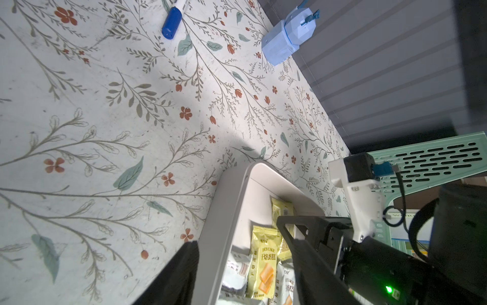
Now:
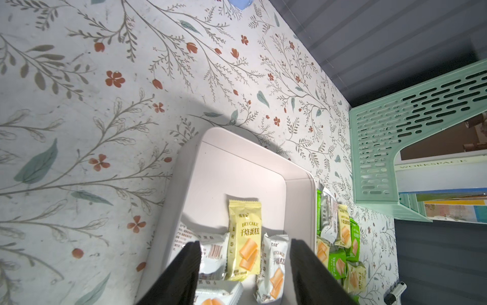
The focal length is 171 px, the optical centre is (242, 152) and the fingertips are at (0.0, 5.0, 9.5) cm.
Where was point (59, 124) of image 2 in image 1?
[146, 145]
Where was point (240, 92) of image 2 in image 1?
[269, 132]
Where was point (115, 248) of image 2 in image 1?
[170, 254]
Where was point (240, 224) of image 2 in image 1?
[261, 249]
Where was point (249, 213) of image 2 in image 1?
[268, 239]
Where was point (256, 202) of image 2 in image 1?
[273, 229]
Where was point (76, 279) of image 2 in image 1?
[141, 277]
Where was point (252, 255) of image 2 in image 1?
[269, 279]
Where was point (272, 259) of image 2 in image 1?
[284, 286]
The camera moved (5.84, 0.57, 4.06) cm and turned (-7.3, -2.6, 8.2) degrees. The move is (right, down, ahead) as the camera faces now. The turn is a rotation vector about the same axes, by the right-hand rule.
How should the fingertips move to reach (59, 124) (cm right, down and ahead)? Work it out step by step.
Same point in image 1: (146, 145)
Lens distortion: small
Corrected for the turn = (146, 145) rotated by (7.3, 2.6, -8.2) degrees = (154, 137)
Disparity in x = 154 − 59 = 95 px
Pixels from centre = 154 − 242 = -88 px
Depth = (focal length × move right − pixels from centre × move ahead) ÷ disparity = (171 × 5.84 − (-88) × 4.06) ÷ 95 = (998.64 − (-357.28)) ÷ 95 = 1355.92 ÷ 95 = 14.3 cm
Right of the camera ≈ -15.4 cm
Down from the camera ≈ -2.2 cm
From the fingertips = (right, down, depth) − fingertips = (-15.4, -2.2, 14.3) − (0.0, 5.0, 9.5) = (-15.4, -7.2, 4.8) cm
Between the fingers? no
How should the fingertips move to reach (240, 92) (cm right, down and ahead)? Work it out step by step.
Same point in image 1: (269, 132)
Lens distortion: small
Corrected for the turn = (269, 132) rotated by (7.3, 2.6, -8.2) degrees = (273, 105)
Disparity in x = 273 − 240 = 33 px
Pixels from centre = 273 − 242 = 31 px
Depth = (focal length × move right − pixels from centre × move ahead) ÷ disparity = (171 × 5.84 − 31 × 4.06) ÷ 33 = (998.64 − 125.86) ÷ 33 = 872.78 ÷ 33 = 26.4 cm
Right of the camera ≈ -0.3 cm
Down from the camera ≈ -8.7 cm
From the fingertips = (right, down, depth) − fingertips = (-0.3, -8.7, 26.4) − (0.0, 5.0, 9.5) = (-0.3, -13.7, 16.9) cm
Between the fingers? no
